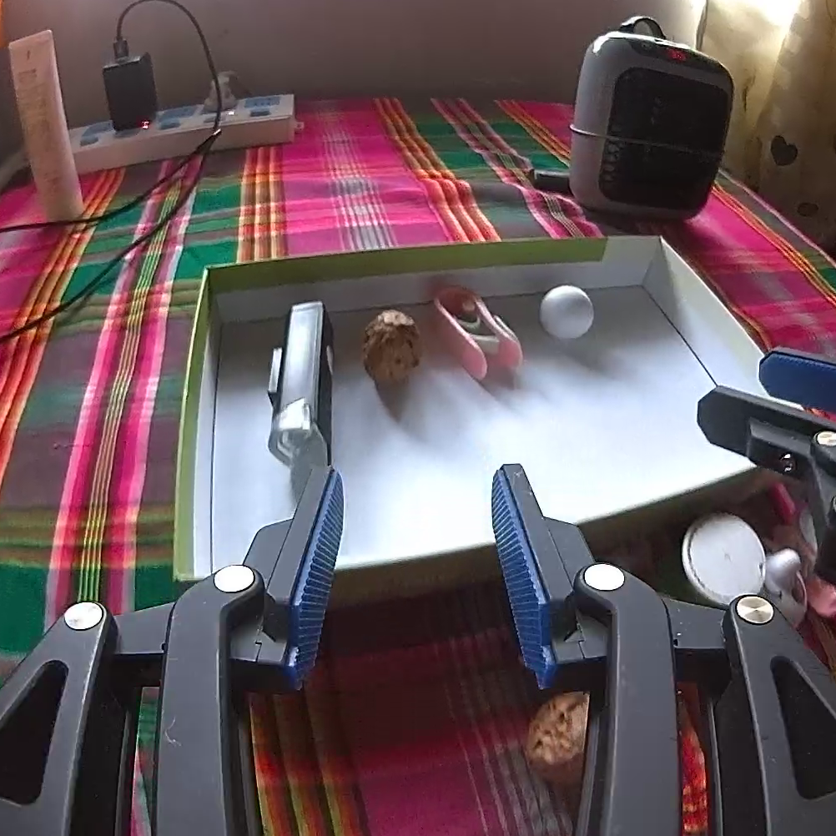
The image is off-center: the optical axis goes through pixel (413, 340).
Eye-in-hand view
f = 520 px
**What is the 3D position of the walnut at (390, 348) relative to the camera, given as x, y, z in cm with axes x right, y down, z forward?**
(-1.0, 0.0, 20.3)

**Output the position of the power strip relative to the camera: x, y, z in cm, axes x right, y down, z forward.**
(-13.7, -19.3, 39.7)

